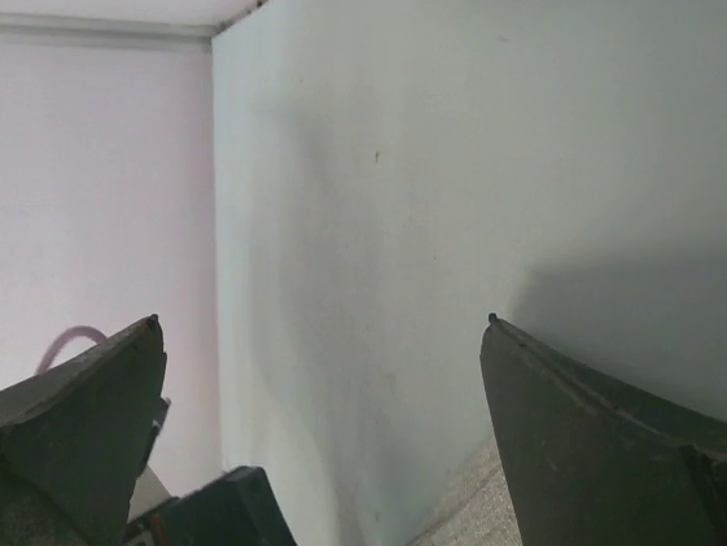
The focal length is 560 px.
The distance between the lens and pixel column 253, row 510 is 28.7cm.
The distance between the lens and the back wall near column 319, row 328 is 31.4cm.
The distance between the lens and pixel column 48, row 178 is 68.6cm.
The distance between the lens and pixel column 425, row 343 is 19.8cm.
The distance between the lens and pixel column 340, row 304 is 27.9cm.
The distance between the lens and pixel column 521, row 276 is 14.7cm.
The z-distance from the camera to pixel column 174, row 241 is 77.3cm.
